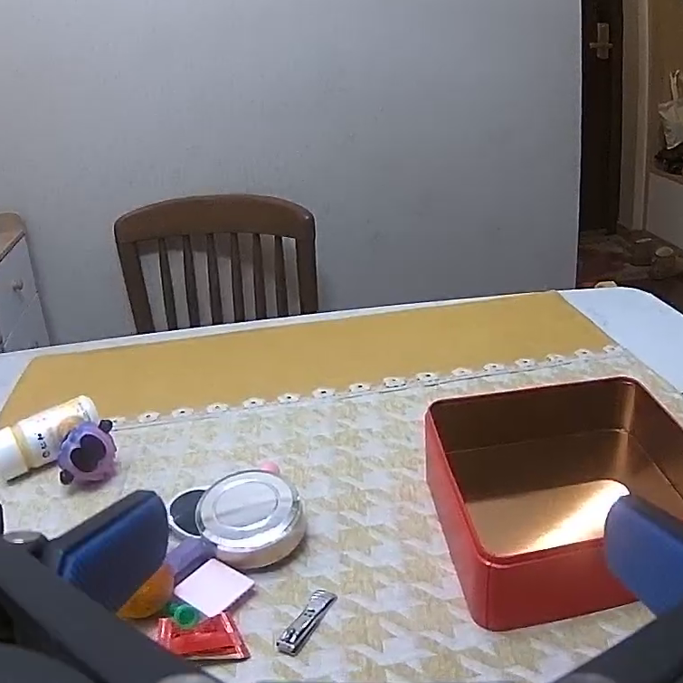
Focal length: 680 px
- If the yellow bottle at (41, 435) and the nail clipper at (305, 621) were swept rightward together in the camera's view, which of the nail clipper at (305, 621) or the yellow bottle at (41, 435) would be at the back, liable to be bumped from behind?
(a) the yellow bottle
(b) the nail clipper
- (a)
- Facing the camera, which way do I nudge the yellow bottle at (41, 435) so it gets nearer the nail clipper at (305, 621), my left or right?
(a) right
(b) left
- (b)
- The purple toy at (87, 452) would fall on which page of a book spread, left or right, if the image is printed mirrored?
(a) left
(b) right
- (b)
